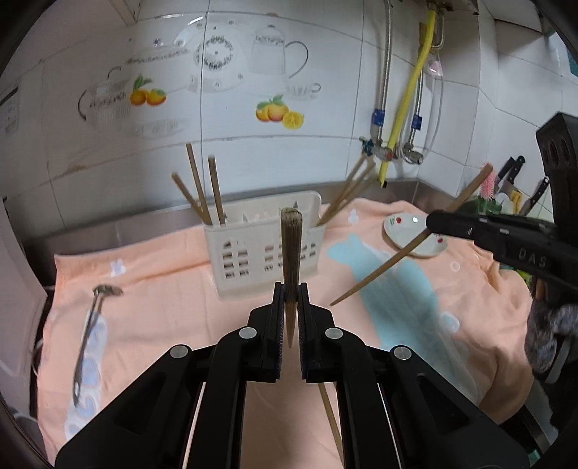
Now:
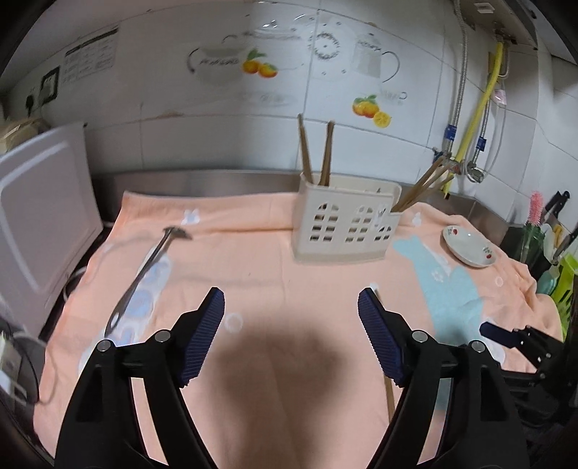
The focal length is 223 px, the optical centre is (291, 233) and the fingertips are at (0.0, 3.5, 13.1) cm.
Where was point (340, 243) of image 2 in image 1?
[260, 273]
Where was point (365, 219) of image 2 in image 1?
[279, 244]
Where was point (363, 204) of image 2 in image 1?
[271, 232]
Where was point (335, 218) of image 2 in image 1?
[244, 253]
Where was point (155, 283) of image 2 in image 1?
[97, 348]
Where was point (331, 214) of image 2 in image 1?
[238, 250]
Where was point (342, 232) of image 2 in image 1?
[257, 263]
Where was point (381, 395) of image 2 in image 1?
[324, 428]
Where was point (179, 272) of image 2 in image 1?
[114, 332]
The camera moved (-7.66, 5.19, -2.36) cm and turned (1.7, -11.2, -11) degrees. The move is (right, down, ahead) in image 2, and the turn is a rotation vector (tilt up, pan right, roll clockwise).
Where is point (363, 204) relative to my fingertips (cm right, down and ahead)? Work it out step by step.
Match in image 1: (271, 232)
Lens distortion: too large to triangulate
Estimated depth ≈ 33.0 cm
Right of the camera ≈ 11.2 cm
Down from the camera ≈ -4.5 cm
From the fingertips = (right, down, depth) − fingertips = (11.2, -4.5, 33.0) − (0.0, 3.5, 13.1) = (11.2, -8.0, 19.9) cm
Would the fingertips close on that exact spot? no
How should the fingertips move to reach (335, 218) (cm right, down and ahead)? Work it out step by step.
Match in image 1: (244, 253)
Lens distortion: small
With the camera's turn undone = (244, 253) rotated by (-1.7, 11.2, 11) degrees = (284, 254)
Shift in x = 284 − 335 = -51 px
Pixels from centre = 284 − 291 = -7 px
Depth = (focal length × move right − pixels from centre × move ahead) / shift = (223 × (-7.66) − (-7) × (-2.36)) / (-51) = (-1708.18 − 16.52) / (-51) = -1724.7 / (-51) = 33.8 cm
Right of the camera = (x − centre x) × depth / focal length = (335 − 291) × 33.8 / 223 = 6.7 cm
Down from the camera = (y − centre y) × depth / focal length = (218 − 233) × 33.8 / 223 = -2.3 cm
From the fingertips = (right, down, depth) − fingertips = (6.7, -2.3, 33.8) − (0.0, 3.5, 13.1) = (6.7, -5.8, 20.7) cm
Would the fingertips close on that exact spot? no
